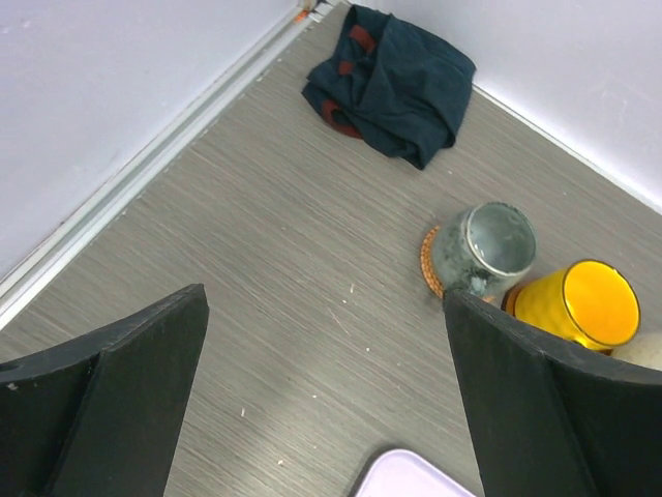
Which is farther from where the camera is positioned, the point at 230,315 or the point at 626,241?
the point at 626,241

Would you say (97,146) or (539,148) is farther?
(539,148)

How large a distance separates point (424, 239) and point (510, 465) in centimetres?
39.7

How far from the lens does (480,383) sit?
0.115 meters

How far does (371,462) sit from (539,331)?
1.108 ft

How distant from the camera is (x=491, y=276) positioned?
38.4 cm

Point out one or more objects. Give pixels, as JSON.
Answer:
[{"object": "grey-green cup", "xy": [486, 246]}]

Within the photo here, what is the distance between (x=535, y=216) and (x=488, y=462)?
1.615 ft

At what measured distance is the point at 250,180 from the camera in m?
0.462

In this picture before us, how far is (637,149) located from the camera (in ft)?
1.847

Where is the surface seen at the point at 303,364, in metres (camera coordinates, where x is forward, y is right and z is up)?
(0.403, -0.028, -0.114)

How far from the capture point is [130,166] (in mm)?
427

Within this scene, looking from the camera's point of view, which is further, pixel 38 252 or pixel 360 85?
pixel 360 85

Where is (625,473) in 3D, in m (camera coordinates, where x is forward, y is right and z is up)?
(0.063, 0.046, -0.035)

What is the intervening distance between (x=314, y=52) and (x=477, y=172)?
0.901ft

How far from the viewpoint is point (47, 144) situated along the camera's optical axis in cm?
33.5

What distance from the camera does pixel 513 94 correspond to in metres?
0.593

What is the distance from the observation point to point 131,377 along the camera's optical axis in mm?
93
